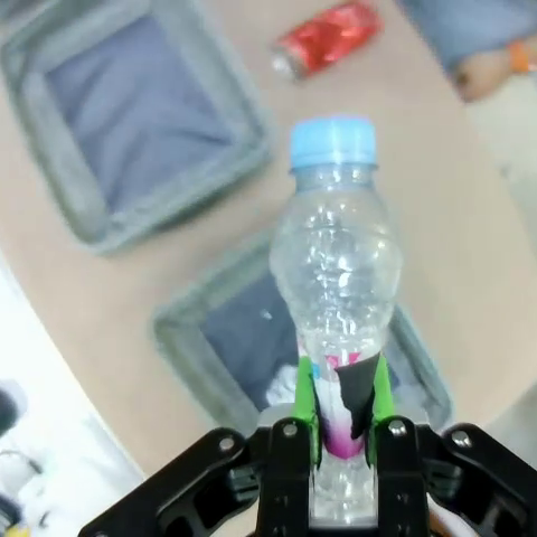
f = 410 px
1. Tell me which of the crushed red can and the blue cap sits nearer to the lens.
the blue cap
2. Give the true size of the blue cap along its longest axis.
30 mm
3. Checking: how far is the bottle located at (337, 257) from my camera right now?
131 mm
